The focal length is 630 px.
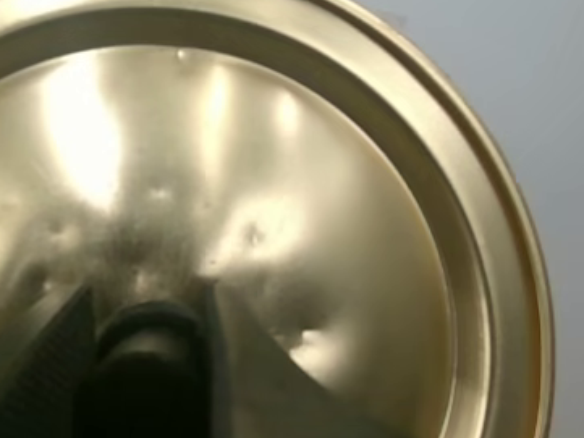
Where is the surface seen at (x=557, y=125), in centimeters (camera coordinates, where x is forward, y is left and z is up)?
(37.9, -15.2, 5.5)

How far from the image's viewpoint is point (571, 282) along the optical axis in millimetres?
412

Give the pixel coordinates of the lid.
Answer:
(175, 126)

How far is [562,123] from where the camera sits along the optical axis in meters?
0.379

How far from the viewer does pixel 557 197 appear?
1.286ft

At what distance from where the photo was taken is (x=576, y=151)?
0.385 metres

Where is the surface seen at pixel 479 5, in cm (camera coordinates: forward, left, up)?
(34.4, -10.1, 11.6)

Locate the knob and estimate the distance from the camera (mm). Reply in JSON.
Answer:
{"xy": [144, 390], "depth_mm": 110}

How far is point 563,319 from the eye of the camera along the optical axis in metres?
0.423

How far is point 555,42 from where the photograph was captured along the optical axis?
361mm

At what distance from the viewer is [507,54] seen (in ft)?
1.170

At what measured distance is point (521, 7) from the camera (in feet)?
1.147
